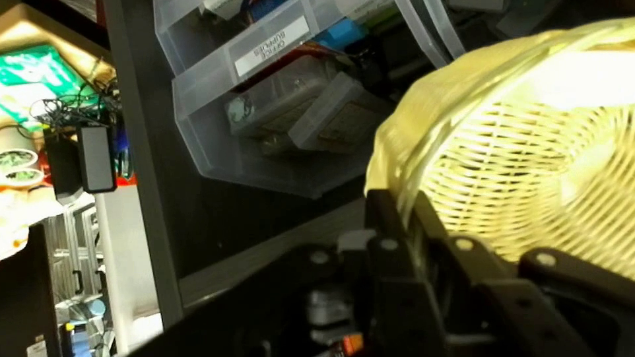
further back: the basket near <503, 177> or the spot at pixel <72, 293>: the spot at pixel <72, 293>
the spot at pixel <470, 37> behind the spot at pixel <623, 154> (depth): 365 millimetres
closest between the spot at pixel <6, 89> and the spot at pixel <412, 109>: the spot at pixel <412, 109>
